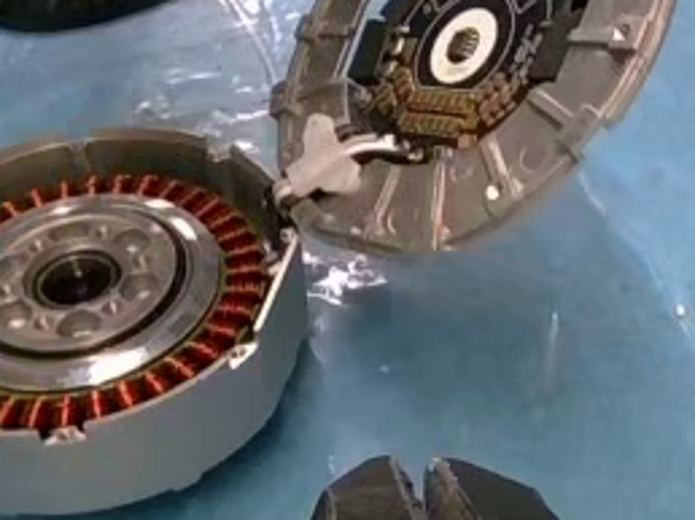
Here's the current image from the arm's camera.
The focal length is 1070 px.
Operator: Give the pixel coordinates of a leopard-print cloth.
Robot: No leopard-print cloth in view
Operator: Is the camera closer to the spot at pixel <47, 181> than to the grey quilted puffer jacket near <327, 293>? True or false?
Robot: Not in view
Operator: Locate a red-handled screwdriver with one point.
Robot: Red-handled screwdriver not visible
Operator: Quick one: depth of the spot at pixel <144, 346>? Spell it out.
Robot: Two hundred millimetres
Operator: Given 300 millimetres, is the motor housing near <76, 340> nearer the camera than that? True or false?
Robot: True
